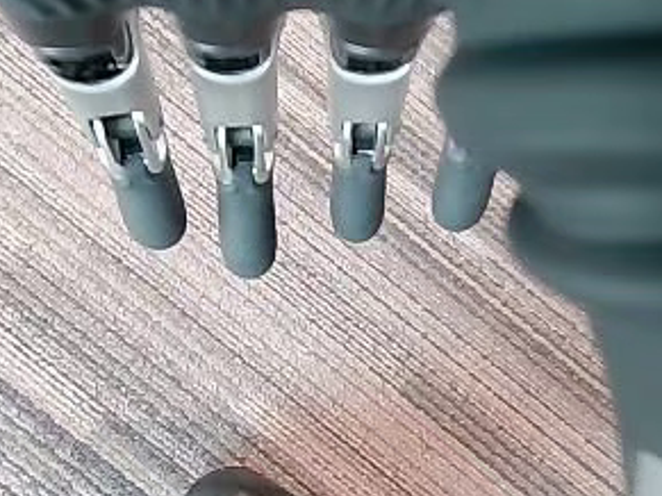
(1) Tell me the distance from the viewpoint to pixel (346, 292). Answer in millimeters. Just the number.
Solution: 482
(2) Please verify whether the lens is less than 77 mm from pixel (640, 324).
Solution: Yes
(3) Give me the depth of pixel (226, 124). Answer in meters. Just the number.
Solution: 0.133
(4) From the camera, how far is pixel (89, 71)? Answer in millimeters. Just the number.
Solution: 117
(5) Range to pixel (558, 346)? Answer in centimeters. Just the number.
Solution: 49.2
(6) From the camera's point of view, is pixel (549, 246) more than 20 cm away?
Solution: No
